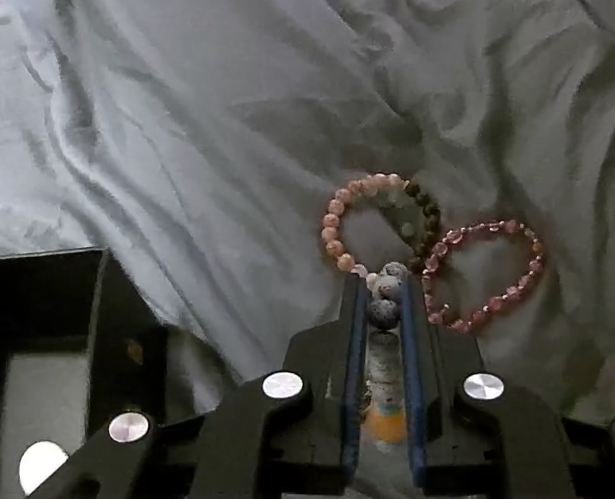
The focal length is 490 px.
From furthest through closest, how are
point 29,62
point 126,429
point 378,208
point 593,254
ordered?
point 29,62 → point 378,208 → point 593,254 → point 126,429

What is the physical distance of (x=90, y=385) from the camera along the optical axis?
0.479 feet

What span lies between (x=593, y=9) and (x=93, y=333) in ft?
1.326

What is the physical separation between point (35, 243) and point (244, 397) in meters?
0.221

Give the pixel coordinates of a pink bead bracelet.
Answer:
(486, 276)

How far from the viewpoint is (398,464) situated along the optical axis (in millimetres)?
177

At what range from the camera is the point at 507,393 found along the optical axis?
7.7 centimetres

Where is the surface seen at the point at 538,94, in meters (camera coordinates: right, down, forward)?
(0.127, -0.085, 0.241)

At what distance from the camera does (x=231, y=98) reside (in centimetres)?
27.1

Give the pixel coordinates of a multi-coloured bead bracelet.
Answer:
(378,224)

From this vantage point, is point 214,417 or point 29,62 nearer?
point 214,417

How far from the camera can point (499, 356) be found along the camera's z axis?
210mm

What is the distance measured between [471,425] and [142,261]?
0.200 meters

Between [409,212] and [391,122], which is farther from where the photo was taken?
[391,122]

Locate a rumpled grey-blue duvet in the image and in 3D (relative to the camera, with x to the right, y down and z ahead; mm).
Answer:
(197, 94), at (-66, -88, 273)

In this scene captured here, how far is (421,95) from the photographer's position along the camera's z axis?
0.281 metres

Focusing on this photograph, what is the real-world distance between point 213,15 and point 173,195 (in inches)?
5.34

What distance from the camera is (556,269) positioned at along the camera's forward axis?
22.6 cm

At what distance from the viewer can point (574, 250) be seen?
0.702 feet

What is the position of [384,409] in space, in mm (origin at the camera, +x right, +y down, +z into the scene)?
(18, 41, 118)
